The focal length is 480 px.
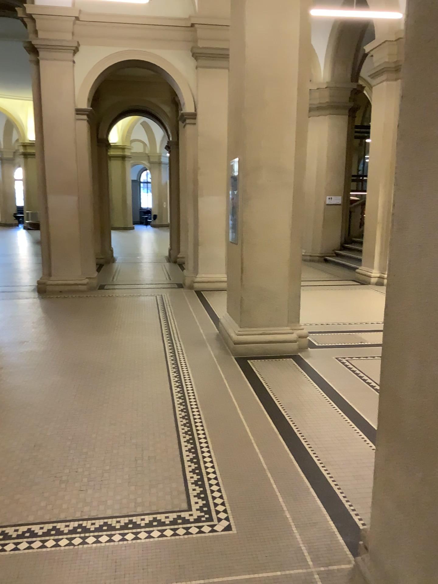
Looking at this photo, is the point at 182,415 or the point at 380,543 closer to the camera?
the point at 380,543

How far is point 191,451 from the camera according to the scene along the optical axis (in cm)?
315

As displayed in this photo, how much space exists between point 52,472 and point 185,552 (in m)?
1.05

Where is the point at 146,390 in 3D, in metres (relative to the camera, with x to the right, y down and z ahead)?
(-0.62, 0.89, 4.14)

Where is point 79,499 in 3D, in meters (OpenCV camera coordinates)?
(-0.75, 1.16, 2.63)

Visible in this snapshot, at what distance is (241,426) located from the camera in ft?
11.5

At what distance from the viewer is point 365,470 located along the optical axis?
2926mm

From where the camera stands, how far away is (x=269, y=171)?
493cm

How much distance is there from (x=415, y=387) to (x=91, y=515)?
5.92ft

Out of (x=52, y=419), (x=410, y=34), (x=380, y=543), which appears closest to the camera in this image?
(x=410, y=34)

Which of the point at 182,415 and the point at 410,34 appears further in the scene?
the point at 182,415

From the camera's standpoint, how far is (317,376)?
453cm

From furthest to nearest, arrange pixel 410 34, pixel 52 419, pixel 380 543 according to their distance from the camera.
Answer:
1. pixel 52 419
2. pixel 380 543
3. pixel 410 34

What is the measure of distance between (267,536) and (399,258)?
1.55 m

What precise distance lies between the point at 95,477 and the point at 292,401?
175 centimetres

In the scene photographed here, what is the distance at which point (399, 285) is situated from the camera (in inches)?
64.1

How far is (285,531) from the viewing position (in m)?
2.39

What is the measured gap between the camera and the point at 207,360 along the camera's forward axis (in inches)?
194

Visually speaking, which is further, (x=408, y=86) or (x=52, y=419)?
(x=52, y=419)

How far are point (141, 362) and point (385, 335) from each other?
345 cm

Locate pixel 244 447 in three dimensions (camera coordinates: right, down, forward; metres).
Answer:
(0.17, 1.07, 3.22)

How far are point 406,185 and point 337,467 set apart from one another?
202 centimetres

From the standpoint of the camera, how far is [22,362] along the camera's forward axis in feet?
15.6
